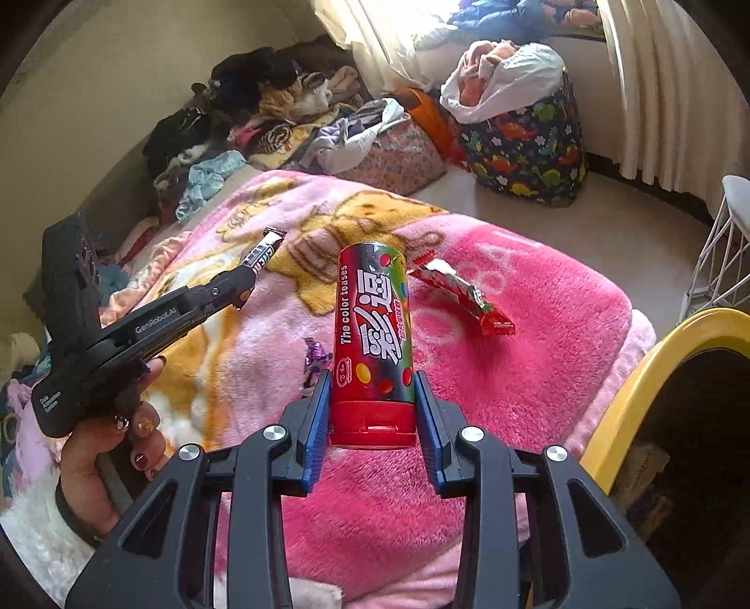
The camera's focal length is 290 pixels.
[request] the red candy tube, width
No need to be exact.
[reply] 3 cm
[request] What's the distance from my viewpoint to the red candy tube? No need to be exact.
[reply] 11 cm
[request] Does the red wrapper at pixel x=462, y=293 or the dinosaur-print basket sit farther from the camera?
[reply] the dinosaur-print basket
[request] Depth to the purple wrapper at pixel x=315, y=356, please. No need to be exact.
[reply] 20 cm
